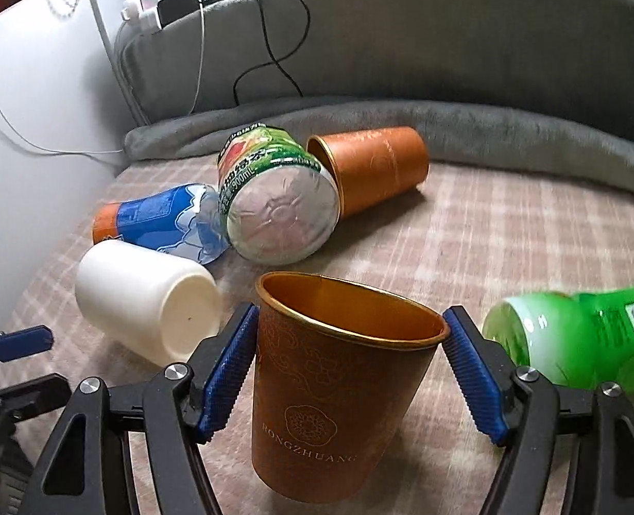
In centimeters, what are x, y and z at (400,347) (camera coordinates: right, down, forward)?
(2.1, 2.4, 7.7)

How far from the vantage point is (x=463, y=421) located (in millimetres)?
131

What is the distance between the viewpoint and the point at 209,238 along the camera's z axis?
222 mm

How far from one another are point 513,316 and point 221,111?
0.39 m

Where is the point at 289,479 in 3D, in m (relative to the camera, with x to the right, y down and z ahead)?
(-0.012, 0.082, 0.096)

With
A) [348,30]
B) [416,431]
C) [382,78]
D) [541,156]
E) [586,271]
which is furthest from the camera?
[382,78]

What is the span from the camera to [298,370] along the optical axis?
0.274ft

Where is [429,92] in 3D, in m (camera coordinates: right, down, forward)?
(0.108, -0.161, 0.267)

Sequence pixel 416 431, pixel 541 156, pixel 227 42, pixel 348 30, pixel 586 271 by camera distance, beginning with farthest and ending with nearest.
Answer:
pixel 227 42
pixel 348 30
pixel 541 156
pixel 586 271
pixel 416 431

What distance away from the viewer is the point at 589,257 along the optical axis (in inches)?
6.46

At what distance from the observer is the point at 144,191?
37.1 centimetres

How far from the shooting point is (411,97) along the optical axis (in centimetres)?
27.8

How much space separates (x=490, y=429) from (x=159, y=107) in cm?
55.9

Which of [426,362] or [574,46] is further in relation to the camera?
[574,46]

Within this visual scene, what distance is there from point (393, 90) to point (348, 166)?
14.4 centimetres

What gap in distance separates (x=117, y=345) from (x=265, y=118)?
281 mm

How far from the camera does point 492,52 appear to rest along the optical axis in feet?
0.68

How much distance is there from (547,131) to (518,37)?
0.09m

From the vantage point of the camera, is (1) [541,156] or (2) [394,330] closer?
(2) [394,330]

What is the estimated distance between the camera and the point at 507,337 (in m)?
0.11

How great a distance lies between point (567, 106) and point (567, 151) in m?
0.06

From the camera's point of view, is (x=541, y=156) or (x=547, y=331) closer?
(x=547, y=331)

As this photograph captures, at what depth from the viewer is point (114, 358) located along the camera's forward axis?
20.4cm
